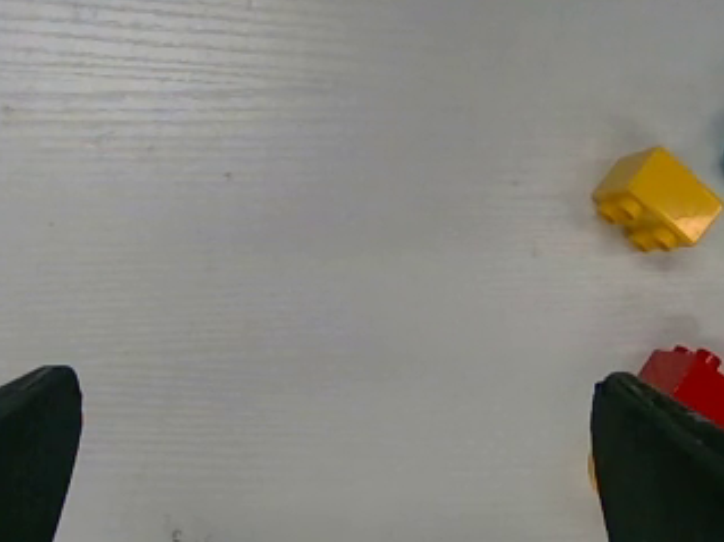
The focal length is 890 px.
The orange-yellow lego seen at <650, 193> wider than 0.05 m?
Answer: nope
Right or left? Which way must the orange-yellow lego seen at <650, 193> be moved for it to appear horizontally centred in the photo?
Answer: left
